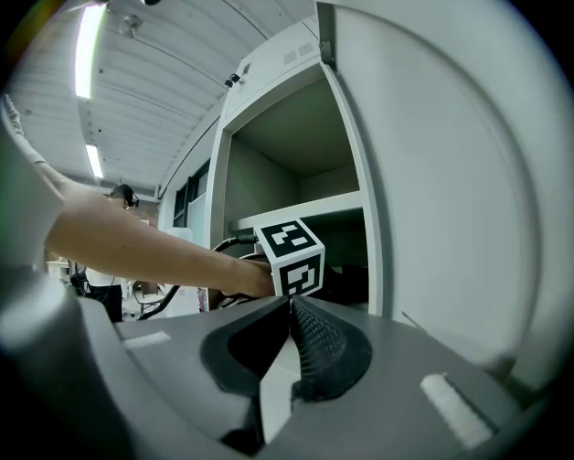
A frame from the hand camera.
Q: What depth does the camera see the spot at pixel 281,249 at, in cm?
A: The spot at pixel 281,249 sits about 15.5 cm away.
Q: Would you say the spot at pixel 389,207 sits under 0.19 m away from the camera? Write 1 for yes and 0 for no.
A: 1
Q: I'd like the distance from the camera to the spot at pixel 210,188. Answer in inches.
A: It's roughly 9.4 in from the lens.
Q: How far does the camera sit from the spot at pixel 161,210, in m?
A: It's roughly 2.689 m from the lens.
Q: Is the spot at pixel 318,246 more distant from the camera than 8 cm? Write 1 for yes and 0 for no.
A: 1
